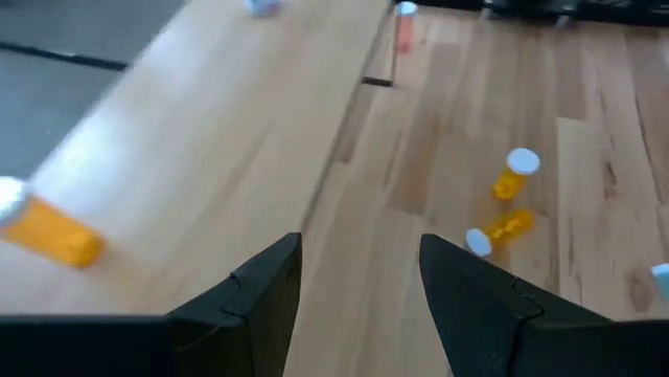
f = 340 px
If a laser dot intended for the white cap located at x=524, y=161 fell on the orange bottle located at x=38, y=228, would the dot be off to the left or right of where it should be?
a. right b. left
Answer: b
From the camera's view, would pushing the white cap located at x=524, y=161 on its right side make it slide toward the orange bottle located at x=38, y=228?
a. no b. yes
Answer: b
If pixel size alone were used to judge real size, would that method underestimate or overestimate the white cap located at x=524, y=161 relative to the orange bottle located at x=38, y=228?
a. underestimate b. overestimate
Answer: a
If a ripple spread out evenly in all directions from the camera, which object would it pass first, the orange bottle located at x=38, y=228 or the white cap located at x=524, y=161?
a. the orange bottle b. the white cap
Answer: a
